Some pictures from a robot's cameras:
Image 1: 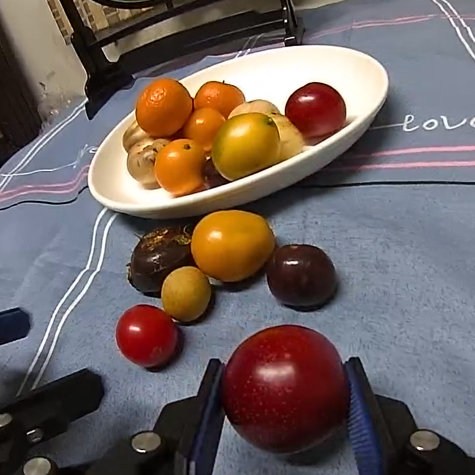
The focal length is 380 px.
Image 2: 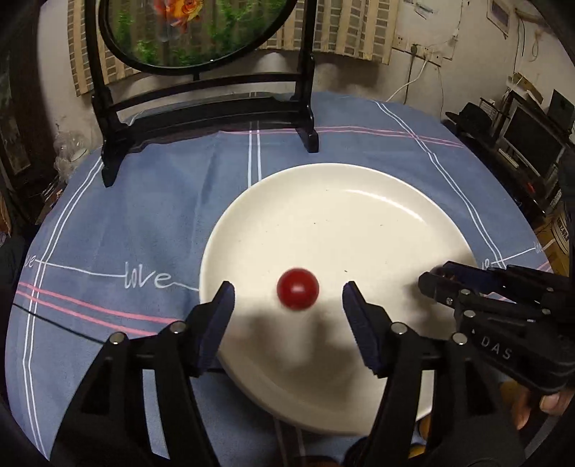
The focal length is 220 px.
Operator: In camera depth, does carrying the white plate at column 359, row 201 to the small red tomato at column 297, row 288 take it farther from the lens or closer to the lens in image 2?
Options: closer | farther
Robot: closer
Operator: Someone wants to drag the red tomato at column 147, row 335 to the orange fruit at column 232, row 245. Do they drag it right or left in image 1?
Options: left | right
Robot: right
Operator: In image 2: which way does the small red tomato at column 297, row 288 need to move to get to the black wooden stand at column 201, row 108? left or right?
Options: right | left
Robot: left
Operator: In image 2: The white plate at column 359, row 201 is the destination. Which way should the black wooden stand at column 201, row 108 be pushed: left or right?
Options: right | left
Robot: right
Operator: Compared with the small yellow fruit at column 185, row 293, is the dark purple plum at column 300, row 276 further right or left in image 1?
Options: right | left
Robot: right
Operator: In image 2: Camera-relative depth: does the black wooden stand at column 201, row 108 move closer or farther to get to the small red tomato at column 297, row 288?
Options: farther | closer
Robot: closer
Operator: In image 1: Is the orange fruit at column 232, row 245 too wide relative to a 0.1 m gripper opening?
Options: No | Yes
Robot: No
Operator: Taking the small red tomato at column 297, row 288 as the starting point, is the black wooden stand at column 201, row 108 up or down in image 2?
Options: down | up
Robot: up
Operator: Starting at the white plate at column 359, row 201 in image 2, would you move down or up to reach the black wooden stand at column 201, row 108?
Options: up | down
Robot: up
